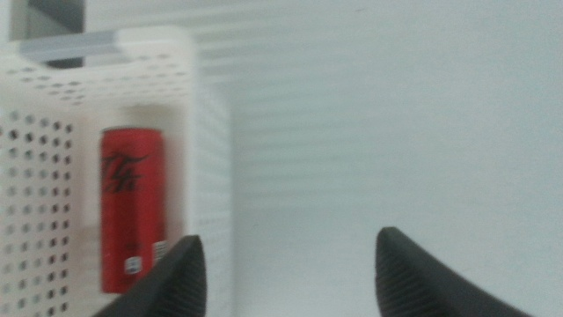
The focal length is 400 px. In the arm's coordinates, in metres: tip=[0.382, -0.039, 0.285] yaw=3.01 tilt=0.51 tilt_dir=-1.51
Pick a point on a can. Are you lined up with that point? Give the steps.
Can: pixel (132, 207)
Where the gripper would land: (317, 228)
Offset right in the picture ≈ -0.156 m
Offset up in the picture ≈ 0.024 m
Picture right, in the arm's axes = (cos(yaw), sin(yaw)) = (cos(3.01), sin(3.01)) = (-0.991, 0.131)
Picture up, in the arm's axes = (-sin(yaw), cos(yaw)) = (-0.131, -0.991)
Move = offset right × picture right + offset up × picture up = -0.156 × (-0.991, 0.131) + 0.024 × (-0.131, -0.991) = (0.151, -0.044) m
New position = tip + move = (0.382, -0.039) + (0.151, -0.044) = (0.533, -0.083) m
Distance to move = √(0.151² + (-0.044)²) = 0.157 m
Lined up (within 0.02 m)? 0.157 ≥ 0.02, so no
